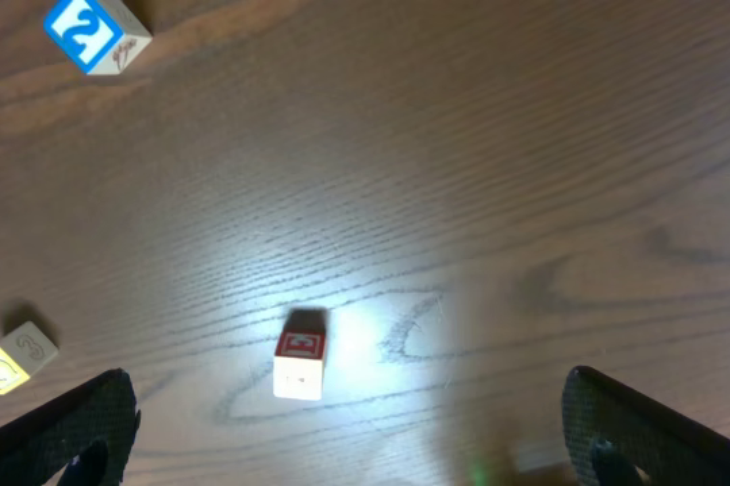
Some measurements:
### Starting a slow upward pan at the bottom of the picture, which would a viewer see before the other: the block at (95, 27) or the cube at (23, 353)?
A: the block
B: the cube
B

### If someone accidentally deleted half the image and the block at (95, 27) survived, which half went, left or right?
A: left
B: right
B

